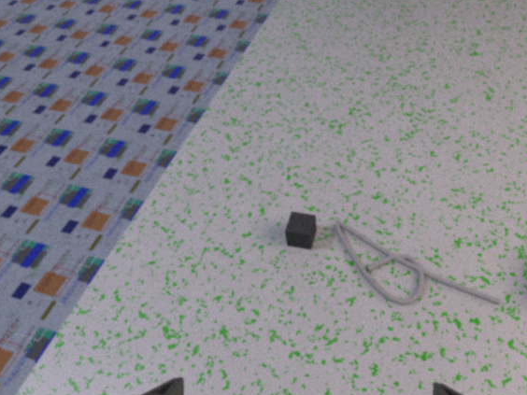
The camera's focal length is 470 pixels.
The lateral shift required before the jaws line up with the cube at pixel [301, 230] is 0.8 cm to the left.
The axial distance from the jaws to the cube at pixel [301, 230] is 27.1 cm.
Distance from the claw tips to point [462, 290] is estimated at 27.9 cm.
